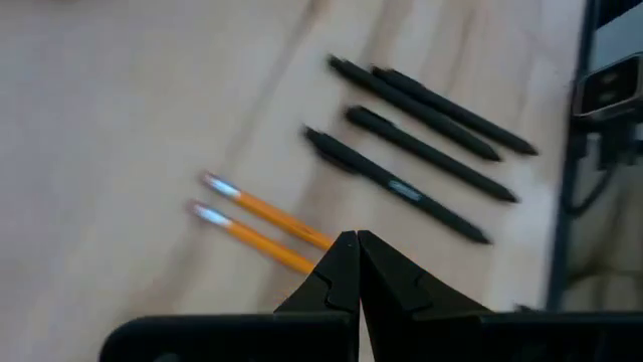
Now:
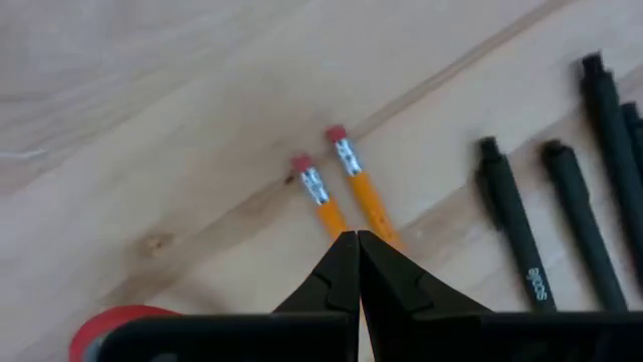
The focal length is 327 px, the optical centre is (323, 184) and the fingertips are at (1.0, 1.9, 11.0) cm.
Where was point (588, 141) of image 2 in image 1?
[370, 97]
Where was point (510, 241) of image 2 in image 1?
[367, 176]
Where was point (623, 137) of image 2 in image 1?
[385, 85]
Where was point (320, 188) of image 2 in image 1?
[218, 216]
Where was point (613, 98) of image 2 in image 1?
[360, 70]
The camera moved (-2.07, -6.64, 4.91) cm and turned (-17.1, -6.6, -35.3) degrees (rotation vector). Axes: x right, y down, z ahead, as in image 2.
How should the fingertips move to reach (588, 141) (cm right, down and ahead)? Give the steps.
In image 1: (370, 97)
Lens distortion: small
With the camera's turn undone = (370, 97) rotated by (17.1, 6.6, 35.3) degrees = (496, 47)
Parallax in y = 47 − 141 = -94 px
Pixels from centre = 47 − 184 = -137 px
Depth = (focal length × move down − pixels from centre × move ahead) / parallax = (327 × (-6.64) − (-137) × 4.91) / (-94) = (-2171.28 − (-672.67)) / (-94) = -1498.61 / (-94) = 15.9 cm
Right of the camera = (x − centre x) × depth / focal length = (588 − 323) × 15.9 / 327 = 12.9 cm
Down from the camera = (y − centre y) × depth / focal length = (141 − 184) × 15.9 / 327 = -2.1 cm
From the fingertips = (right, down, depth) − fingertips = (12.9, -2.1, 15.9) − (1.0, 1.9, 11.0) = (11.9, -4.0, 4.9) cm
Between the fingers? no
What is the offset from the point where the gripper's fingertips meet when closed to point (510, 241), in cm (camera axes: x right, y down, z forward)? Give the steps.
In image 1: (367, 176)
Lens distortion: small
With the camera's turn undone = (367, 176) rotated by (17.1, 6.6, 35.3) degrees = (433, 121)
Parallax in y = 121 − 241 = -120 px
Pixels from centre = 121 − 184 = -63 px
Depth = (focal length × move down − pixels from centre × move ahead) / parallax = (327 × (-6.64) − (-63) × 4.91) / (-120) = (-2171.28 − (-309.33)) / (-120) = -1861.95 / (-120) = 15.5 cm
Right of the camera ≈ 9.0 cm
Down from the camera ≈ 2.8 cm
From the fingertips = (right, down, depth) − fingertips = (9.0, 2.8, 15.5) − (1.0, 1.9, 11.0) = (8.0, 0.9, 4.5) cm
Between the fingers? no
